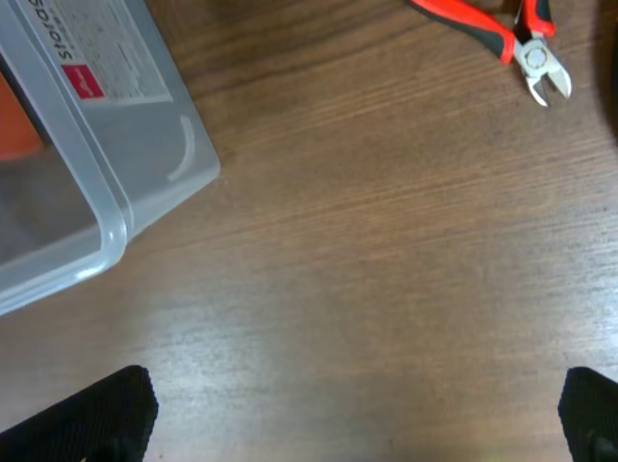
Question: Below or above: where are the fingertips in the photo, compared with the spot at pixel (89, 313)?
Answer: below

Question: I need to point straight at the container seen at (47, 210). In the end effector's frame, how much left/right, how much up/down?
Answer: 199 mm to the left / 28 mm down

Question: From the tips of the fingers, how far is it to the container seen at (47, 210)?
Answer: 269 mm

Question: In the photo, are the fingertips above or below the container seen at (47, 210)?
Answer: below

